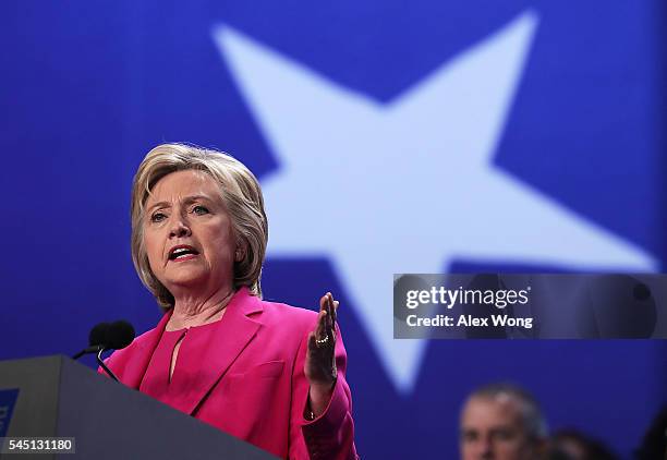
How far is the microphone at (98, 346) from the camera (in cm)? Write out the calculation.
Edges: (130, 322), (104, 372)
Real size across the line of sight ≈ 7.6 cm
Apparent size = √((130 − 104)² + (372 − 322)²) = 56 px
Focal length ≈ 5650 px
Distance from the camera = focal length × real size ÷ apparent size = 5650 × 7.6 ÷ 56 = 766.8 cm
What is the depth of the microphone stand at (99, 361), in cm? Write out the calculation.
Edges: (71, 356), (119, 381)
Real size across the line of sight ≈ 7.3 cm
Apparent size = √((119 − 71)² + (381 − 356)²) = 54 px
Distance from the camera = focal length × real size ÷ apparent size = 5650 × 7.3 ÷ 54 = 763.8 cm
